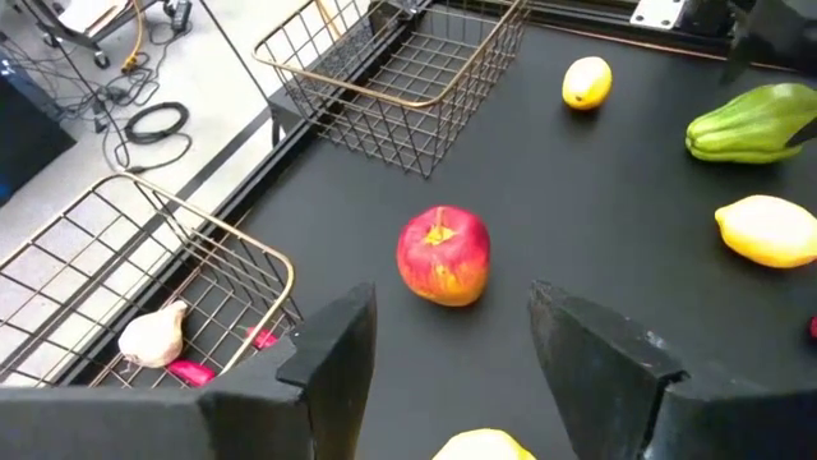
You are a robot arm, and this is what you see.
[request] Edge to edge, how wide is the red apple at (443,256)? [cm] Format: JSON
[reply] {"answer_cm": 7.2}
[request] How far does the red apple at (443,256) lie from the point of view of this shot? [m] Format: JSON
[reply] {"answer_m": 0.306}
